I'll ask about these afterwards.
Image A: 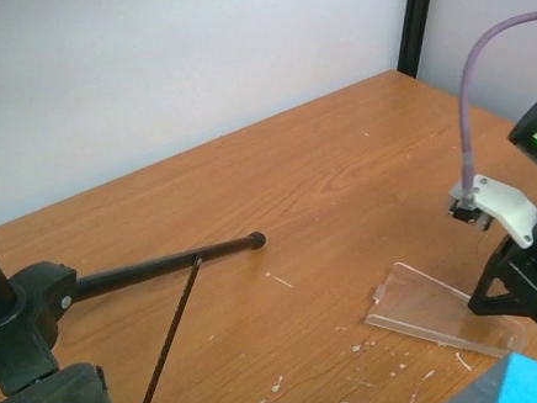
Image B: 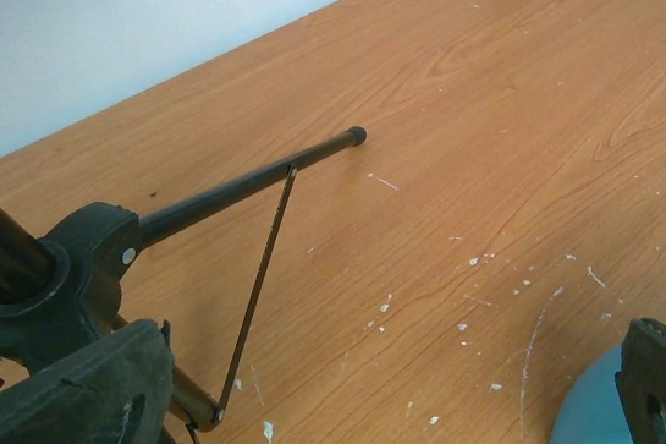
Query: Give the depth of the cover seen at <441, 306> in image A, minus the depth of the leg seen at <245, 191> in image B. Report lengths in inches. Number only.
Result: 8.3
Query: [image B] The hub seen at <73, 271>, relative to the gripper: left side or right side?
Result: left
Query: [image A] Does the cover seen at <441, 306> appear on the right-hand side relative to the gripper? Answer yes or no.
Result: Yes.
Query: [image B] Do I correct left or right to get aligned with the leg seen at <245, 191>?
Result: left
